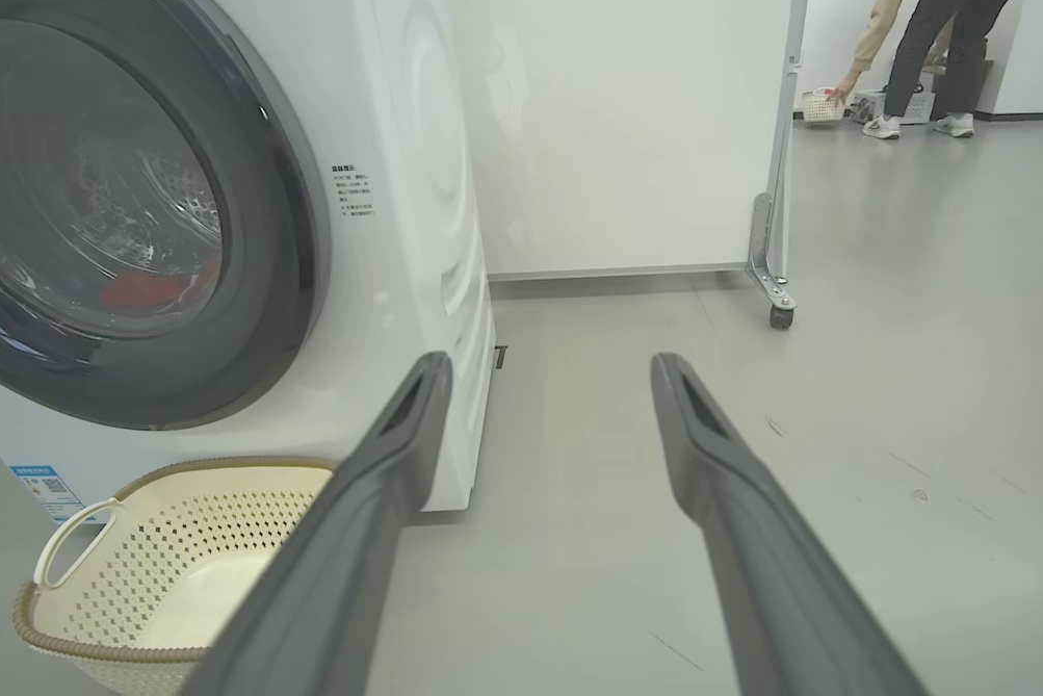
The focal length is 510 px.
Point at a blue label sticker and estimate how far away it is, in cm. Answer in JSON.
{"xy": [53, 494], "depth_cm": 65.3}
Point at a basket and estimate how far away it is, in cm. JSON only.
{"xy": [140, 603], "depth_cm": 55.9}
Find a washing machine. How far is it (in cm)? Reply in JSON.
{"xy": [173, 231], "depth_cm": 51.8}
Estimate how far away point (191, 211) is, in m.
0.499
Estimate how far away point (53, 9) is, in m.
0.368
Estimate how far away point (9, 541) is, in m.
0.704
